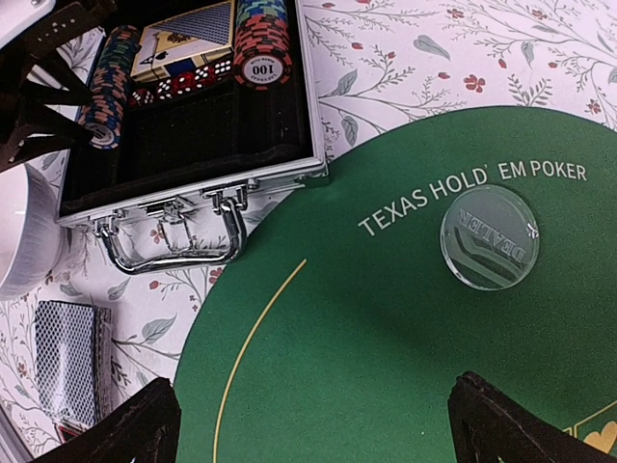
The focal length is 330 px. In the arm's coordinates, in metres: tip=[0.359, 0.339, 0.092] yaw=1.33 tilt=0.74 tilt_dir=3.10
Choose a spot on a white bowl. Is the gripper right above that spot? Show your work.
White bowl: at (31, 233)
Going straight down, the gripper lands at: (339, 364)
Error right in the picture ≈ -0.199 m
Error up in the picture ≈ 0.073 m
Picture right, in the arm's axes = (cos(yaw), sin(yaw)) = (cos(1.33), sin(1.33)) = (0.238, 0.971)
Picture up, in the arm's axes = (-sin(yaw), cos(yaw)) = (-0.971, 0.238)
Move = error right · picture right + error up · picture up = -0.199 · (0.238, 0.971) + 0.073 · (-0.971, 0.238) = (-0.118, -0.176) m
Goal = tip + move = (0.359, 0.339) + (-0.118, -0.176) = (0.241, 0.163) m
Distance to move = √((-0.118)² + (-0.176)²) = 0.212 m
Lined up (within 0.02 m)? 0.212 ≥ 0.02, so no
